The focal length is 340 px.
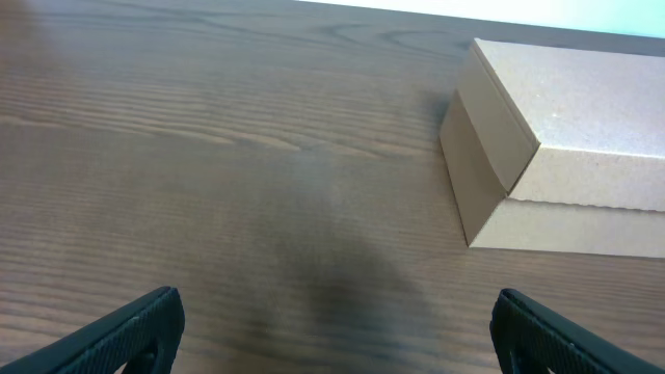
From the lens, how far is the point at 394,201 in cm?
28.5

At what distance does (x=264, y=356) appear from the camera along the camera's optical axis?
0.200 metres

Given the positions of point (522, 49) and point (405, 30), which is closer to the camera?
point (522, 49)

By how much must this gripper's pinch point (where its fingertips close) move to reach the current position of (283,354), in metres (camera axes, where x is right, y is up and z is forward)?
(-0.030, -0.067, 0.106)

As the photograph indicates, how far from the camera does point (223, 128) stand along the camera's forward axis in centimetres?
32.7

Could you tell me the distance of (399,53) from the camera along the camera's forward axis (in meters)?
0.453

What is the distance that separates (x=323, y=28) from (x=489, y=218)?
37.8 cm

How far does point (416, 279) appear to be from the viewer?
0.239 meters

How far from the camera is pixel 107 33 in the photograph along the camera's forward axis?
0.428 meters

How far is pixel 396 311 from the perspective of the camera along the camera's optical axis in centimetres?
22.4

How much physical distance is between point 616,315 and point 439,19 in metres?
0.473

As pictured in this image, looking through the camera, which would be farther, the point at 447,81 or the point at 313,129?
the point at 447,81

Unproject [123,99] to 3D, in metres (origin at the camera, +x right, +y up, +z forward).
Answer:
(-0.218, 0.091, 0.345)

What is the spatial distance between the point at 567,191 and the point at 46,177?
38.2 centimetres

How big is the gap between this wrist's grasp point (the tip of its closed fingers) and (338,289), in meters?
0.140

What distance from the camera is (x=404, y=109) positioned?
37.1cm

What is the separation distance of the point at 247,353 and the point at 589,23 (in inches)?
27.53

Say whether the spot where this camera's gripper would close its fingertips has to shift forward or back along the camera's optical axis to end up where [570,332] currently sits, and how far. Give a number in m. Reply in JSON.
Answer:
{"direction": "back", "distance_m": 0.027}

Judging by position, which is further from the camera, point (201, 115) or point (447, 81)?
point (447, 81)

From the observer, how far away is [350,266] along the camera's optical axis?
243 mm

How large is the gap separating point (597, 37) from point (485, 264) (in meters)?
0.526

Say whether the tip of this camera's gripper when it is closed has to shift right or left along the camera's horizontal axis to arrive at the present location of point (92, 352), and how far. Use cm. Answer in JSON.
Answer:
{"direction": "left", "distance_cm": 4.5}

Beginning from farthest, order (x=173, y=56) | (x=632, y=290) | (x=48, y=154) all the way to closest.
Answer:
(x=173, y=56) → (x=48, y=154) → (x=632, y=290)

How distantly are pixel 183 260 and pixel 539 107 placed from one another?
25.3 cm

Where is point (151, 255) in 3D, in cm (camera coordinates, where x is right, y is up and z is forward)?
(-13.0, -4.8, 23.6)

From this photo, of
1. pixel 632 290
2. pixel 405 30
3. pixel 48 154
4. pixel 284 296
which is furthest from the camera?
pixel 405 30

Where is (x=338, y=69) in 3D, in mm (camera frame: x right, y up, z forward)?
(4, 145, 415)
